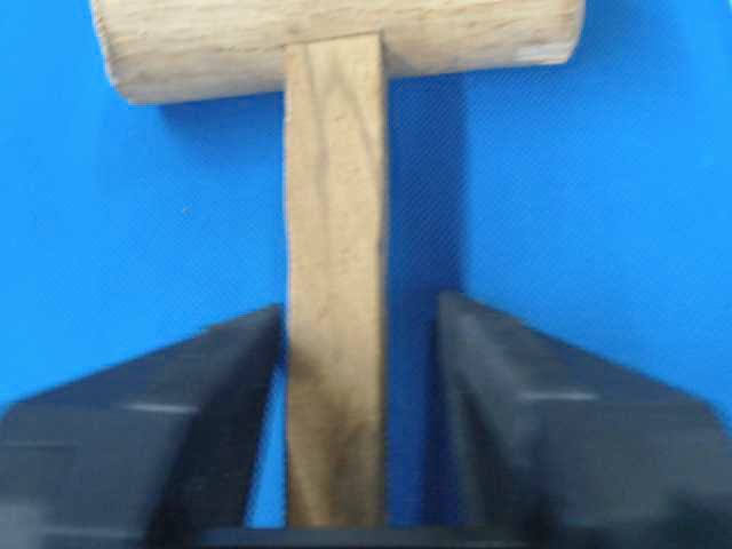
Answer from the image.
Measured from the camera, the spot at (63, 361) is 0.185 meters away.
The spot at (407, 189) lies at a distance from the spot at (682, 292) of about 0.069 meters.
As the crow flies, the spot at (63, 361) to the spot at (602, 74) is 0.155 meters.
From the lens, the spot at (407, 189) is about 0.187 meters away.
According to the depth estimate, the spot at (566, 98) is 0.191 meters from the camera.
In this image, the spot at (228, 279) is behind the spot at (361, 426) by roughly 0.052 meters.
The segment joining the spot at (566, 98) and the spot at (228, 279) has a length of 0.098 meters.
